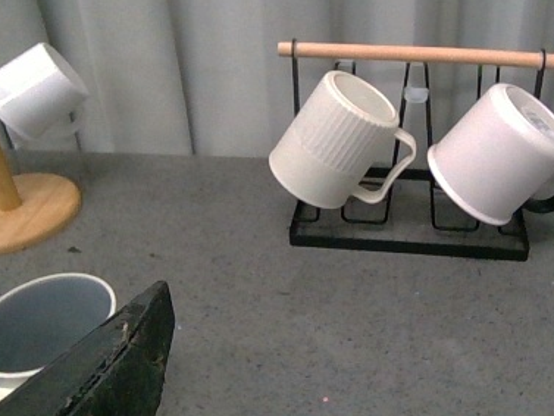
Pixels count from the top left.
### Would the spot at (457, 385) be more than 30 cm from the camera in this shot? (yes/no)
yes

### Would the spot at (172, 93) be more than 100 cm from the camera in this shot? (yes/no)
no

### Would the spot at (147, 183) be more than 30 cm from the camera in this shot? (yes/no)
yes

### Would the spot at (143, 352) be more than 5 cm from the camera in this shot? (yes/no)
yes

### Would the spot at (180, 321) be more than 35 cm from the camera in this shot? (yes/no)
yes

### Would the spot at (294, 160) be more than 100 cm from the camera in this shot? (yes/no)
no

